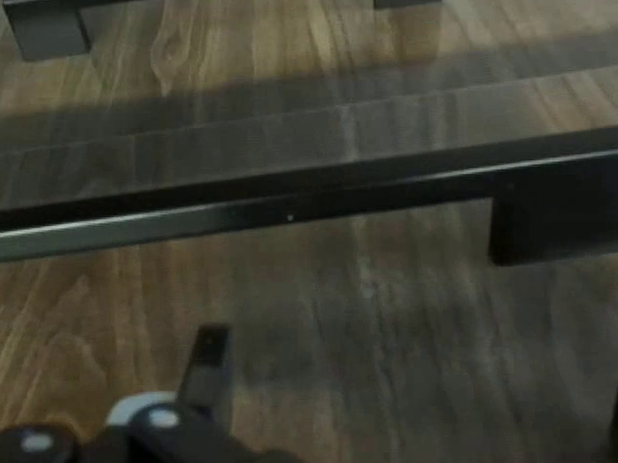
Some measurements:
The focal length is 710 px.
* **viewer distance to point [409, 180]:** 0.178 metres
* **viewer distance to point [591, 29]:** 0.357 metres
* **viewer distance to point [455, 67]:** 0.345 metres
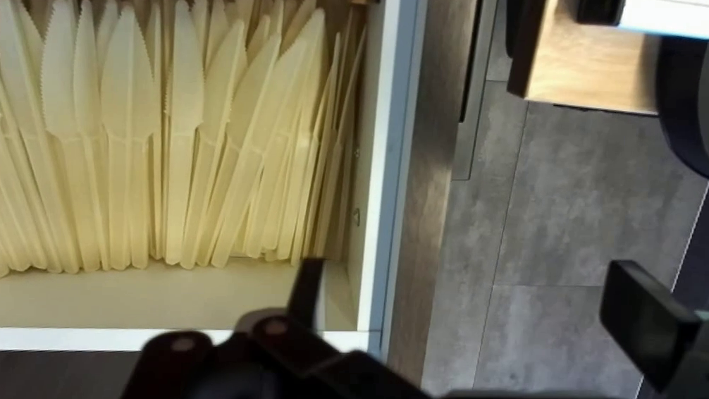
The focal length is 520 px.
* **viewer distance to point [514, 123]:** 0.982 metres
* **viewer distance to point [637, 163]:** 1.026 metres
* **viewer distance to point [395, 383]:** 0.088 metres
